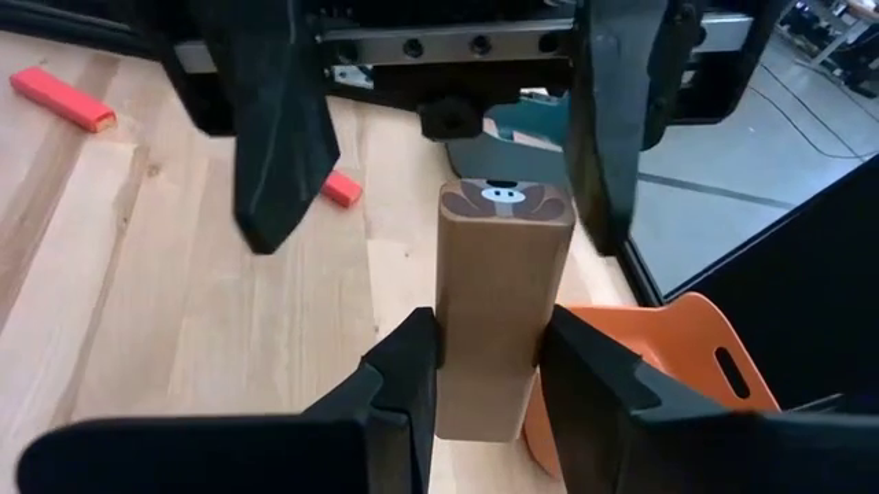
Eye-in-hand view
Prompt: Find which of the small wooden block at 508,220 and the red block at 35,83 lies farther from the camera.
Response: The red block.

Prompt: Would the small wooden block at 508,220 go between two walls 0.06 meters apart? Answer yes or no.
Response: Yes.

